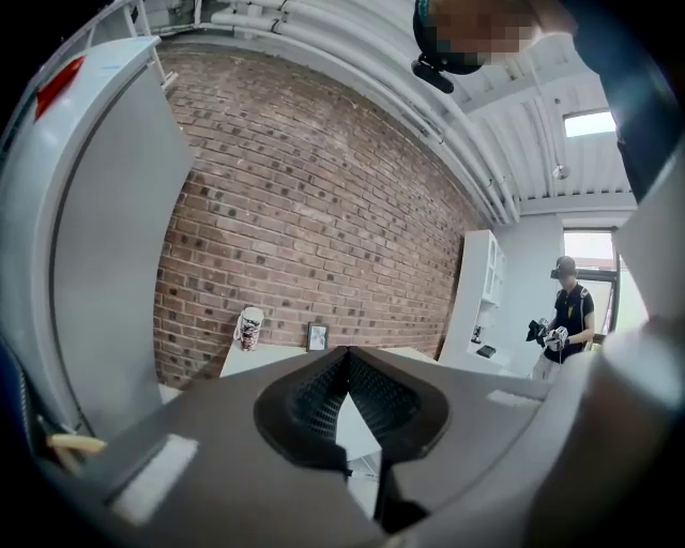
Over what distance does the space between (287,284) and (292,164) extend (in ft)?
1.937

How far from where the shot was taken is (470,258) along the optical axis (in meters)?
1.303

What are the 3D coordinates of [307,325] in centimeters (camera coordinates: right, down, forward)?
(-18.6, 28.2, 79.4)

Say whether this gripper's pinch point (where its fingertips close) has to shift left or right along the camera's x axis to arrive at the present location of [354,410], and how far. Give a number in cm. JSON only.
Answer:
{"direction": "right", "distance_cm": 2.6}

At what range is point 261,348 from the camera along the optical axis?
0.649m

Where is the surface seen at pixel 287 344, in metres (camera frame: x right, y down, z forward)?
(-0.286, 0.369, 0.751)

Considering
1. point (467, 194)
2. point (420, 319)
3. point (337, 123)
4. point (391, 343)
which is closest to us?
point (337, 123)

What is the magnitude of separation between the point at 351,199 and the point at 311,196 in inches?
8.88

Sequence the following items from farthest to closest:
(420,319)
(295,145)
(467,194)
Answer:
(467,194) > (420,319) > (295,145)

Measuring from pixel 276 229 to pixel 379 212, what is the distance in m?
0.604

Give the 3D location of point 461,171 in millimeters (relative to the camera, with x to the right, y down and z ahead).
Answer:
(1245, -1052, 1331)

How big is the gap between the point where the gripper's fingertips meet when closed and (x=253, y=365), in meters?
0.610

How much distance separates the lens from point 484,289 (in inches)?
45.61

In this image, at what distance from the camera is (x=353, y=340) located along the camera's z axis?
929mm

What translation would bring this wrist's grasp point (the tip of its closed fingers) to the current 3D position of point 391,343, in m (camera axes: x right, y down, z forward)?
(0.328, 0.462, 0.967)

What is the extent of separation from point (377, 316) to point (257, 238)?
31.85 inches

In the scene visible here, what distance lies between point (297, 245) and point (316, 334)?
1.490ft

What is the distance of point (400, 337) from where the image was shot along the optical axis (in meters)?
1.118

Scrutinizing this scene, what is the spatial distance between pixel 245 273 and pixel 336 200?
0.574m

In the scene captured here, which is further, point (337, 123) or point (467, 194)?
point (467, 194)

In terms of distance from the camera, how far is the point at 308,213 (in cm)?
75.6

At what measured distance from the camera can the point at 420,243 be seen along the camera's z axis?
44.78 inches

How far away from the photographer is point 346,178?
2.722 feet

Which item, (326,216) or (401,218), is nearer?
(326,216)

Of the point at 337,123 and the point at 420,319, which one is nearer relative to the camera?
the point at 337,123

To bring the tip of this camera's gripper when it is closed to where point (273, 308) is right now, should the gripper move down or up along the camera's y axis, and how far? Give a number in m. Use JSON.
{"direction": "down", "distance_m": 0.125}

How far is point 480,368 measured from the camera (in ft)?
3.254
